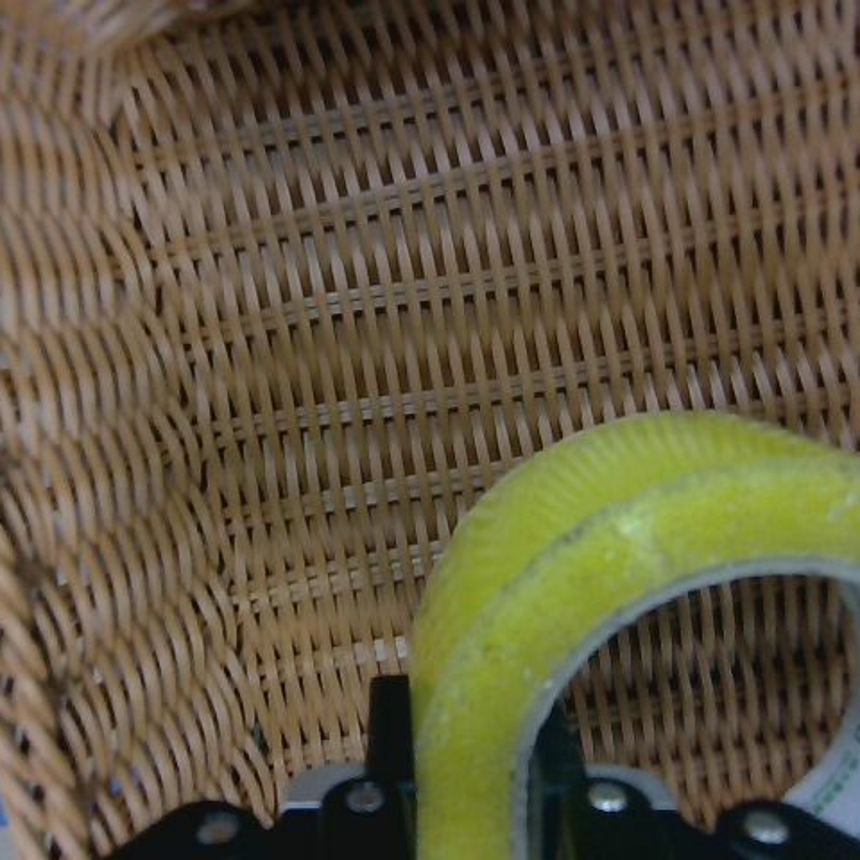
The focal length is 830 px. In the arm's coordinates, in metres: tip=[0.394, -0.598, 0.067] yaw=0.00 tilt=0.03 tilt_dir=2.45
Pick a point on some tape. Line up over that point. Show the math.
Tape: at (638, 511)
Spot straight below the gripper: (459, 731)
Error right in the picture ≈ 0.027 m
Error up in the picture ≈ 0.048 m
Picture right, in the arm's axes = (cos(yaw), sin(yaw)) = (cos(0.00), sin(0.00)) = (1.000, 0.000)
Picture up, in the arm's axes = (-sin(yaw), cos(yaw)) = (0.000, 1.000)
Move = error right × picture right + error up × picture up = 0.027 × (1.000, 0.000) + 0.048 × (0.000, 1.000) = (0.027, 0.048) m
New position = tip + move = (0.394, -0.598) + (0.027, 0.048) = (0.421, -0.550) m
Distance to move = √(0.027² + 0.048²) = 0.055 m
Lined up before the move (within 0.02 m)? 0.055 ≥ 0.02, so no
